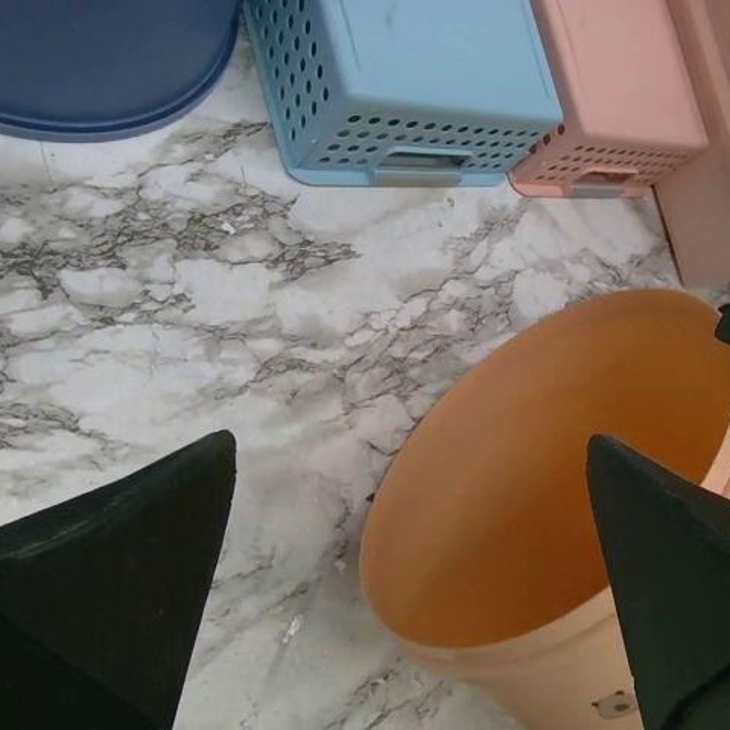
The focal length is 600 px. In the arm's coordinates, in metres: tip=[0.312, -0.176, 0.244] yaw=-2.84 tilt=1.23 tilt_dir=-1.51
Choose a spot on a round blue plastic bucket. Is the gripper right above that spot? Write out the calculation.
Round blue plastic bucket: pixel (38, 69)
Spot straight below the gripper: (196, 503)
Gap right in the image ~ -0.108 m
Gap up in the image ~ 0.201 m
Image right, in the arm's axes = (cos(yaw), sin(yaw)) = (cos(-2.84), sin(-2.84)) = (-0.955, -0.297)
Image up, in the arm's axes = (-sin(yaw), cos(yaw)) = (0.297, -0.955)
Move = gap right * image right + gap up * image up = -0.108 * (-0.955, -0.297) + 0.201 * (0.297, -0.955) = (0.163, -0.160) m
Goal = tip + move = (0.312, -0.176) + (0.163, -0.160) = (0.475, -0.336) m
Distance to move = sqrt(0.163**2 + (-0.160)**2) = 0.228 m
Lined up (within 0.02 m)? 0.228 >= 0.02, so no
